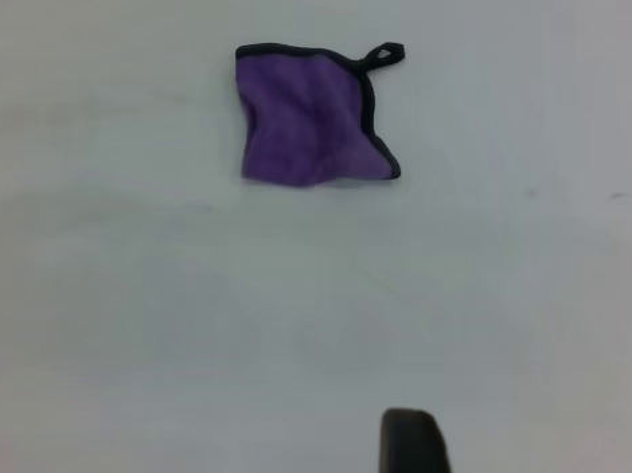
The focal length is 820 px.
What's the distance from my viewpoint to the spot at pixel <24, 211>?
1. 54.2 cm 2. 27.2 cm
1
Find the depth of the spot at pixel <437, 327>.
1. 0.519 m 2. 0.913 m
1
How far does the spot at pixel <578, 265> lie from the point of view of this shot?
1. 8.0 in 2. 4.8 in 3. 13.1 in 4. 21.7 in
4
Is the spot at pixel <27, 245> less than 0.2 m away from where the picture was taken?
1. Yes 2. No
2
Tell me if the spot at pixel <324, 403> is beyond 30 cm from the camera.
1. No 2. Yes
2
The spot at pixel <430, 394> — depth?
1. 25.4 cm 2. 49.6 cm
2
